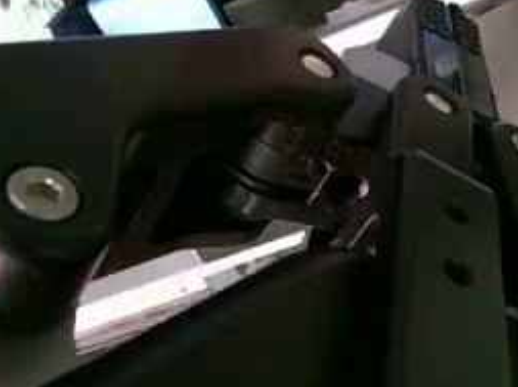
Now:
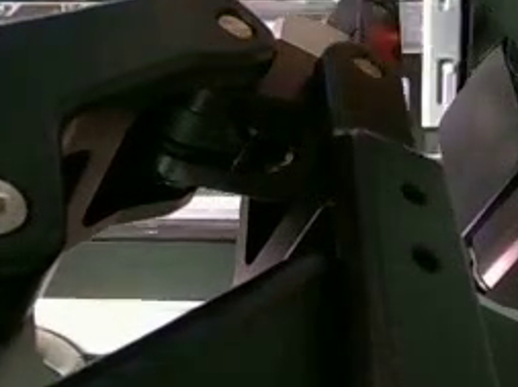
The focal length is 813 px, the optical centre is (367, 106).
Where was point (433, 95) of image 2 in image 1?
out of view
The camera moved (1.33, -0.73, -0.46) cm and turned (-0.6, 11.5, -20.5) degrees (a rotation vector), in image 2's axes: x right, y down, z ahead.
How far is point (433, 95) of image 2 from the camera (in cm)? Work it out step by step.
Same point in image 1: out of view, so can't triangulate
Estimated depth ≈ 17.8 cm
